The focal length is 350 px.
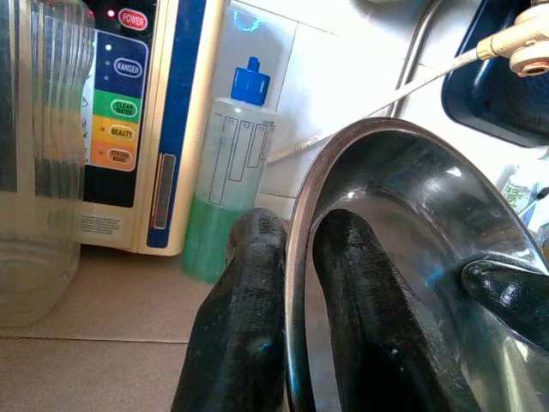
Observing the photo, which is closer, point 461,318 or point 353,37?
point 461,318

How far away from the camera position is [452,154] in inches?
6.38

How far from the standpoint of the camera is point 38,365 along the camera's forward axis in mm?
211

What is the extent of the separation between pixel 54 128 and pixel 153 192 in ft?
0.295

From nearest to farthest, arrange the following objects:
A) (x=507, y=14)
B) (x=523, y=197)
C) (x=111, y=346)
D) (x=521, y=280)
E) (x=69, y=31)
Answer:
(x=521, y=280), (x=69, y=31), (x=111, y=346), (x=507, y=14), (x=523, y=197)

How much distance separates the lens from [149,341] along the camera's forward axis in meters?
0.250

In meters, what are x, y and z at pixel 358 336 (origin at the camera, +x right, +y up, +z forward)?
(0.014, -0.023, 0.061)

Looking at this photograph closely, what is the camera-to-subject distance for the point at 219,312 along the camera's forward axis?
61mm

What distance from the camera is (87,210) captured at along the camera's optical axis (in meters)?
0.278

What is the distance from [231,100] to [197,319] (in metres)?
0.246

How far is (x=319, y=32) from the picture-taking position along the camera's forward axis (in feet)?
1.455

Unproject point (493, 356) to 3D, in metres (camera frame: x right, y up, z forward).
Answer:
(0.104, -0.072, 0.167)

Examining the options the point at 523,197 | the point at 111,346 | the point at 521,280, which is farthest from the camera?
the point at 523,197

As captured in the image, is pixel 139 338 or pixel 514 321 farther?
pixel 139 338

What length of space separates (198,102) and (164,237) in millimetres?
121

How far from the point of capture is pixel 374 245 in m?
0.080

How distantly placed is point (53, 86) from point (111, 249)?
174 millimetres

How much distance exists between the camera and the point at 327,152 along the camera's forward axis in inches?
4.04

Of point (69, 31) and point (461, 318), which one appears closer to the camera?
point (461, 318)

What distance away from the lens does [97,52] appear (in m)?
0.236

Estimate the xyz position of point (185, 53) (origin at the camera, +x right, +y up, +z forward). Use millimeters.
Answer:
(-67, 112, 250)

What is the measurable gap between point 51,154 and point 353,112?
389mm

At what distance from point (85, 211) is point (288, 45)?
0.315 m
